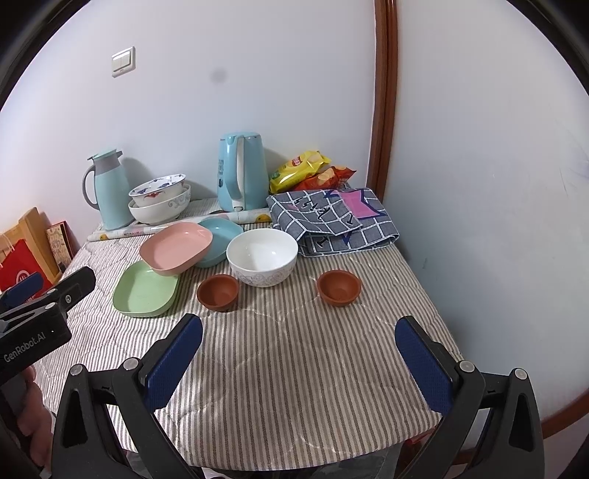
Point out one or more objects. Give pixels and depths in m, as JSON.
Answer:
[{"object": "green plate", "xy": [146, 289], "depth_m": 0.358}, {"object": "blue plate", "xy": [221, 232], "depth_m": 0.494}, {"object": "pink plate", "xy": [176, 248], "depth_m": 0.409}, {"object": "white bowl", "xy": [262, 256], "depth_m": 0.419}]

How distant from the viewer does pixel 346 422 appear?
0.210 metres

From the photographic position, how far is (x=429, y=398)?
6.5 cm

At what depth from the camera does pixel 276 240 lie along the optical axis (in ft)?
1.377

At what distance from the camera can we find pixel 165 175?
1.971ft

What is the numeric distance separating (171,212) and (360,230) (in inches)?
18.18

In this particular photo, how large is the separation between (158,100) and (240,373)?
28.27 inches

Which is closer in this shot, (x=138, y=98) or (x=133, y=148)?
(x=138, y=98)

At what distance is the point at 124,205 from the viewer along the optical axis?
0.520m

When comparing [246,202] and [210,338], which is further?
[246,202]

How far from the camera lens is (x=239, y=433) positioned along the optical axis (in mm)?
196

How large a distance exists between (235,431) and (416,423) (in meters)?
0.224

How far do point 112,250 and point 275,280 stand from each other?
1.545ft

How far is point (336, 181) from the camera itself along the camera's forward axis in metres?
0.529

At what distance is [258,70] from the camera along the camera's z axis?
47.8cm

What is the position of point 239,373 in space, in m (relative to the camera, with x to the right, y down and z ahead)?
(-0.079, 0.160, 0.260)

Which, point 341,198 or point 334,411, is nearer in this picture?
point 334,411

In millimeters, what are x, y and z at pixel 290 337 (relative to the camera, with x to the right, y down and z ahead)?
(-13, 123, 309)
